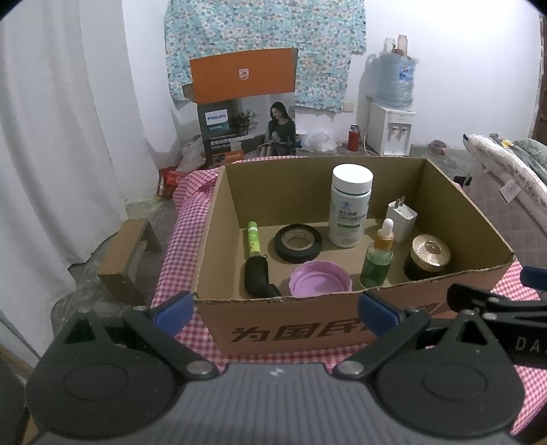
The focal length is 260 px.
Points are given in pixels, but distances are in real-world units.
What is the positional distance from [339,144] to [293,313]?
71.54 inches

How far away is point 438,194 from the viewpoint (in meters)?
0.308

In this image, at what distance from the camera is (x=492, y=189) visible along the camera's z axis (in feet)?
1.818

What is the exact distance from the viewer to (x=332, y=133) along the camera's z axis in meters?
1.772

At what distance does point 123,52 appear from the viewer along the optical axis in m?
0.915

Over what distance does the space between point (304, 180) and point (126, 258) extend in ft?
2.401

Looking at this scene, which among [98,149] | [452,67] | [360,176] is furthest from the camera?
[452,67]

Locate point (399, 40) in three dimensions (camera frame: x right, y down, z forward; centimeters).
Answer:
(80.0, -124.1, 114.4)

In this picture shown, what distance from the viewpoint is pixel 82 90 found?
0.873 meters

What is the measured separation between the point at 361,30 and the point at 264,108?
41.82 inches

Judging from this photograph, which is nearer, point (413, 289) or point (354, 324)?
point (413, 289)

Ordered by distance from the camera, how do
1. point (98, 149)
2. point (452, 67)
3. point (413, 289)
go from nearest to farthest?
point (413, 289), point (98, 149), point (452, 67)

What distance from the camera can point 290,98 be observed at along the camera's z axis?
1.046m

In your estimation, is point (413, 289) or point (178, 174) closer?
point (413, 289)

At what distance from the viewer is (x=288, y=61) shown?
932 millimetres

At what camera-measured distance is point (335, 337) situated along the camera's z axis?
226 mm

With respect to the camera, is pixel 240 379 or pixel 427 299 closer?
pixel 240 379

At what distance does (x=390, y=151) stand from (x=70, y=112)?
1965 mm

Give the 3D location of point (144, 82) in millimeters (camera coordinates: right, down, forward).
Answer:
(-754, -877, 1144)

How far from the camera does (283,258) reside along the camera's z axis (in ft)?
1.139

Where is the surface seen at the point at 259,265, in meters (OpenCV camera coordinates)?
(-0.020, 0.039, 0.324)

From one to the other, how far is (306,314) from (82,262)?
4.253 ft

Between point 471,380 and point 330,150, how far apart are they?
1818 millimetres
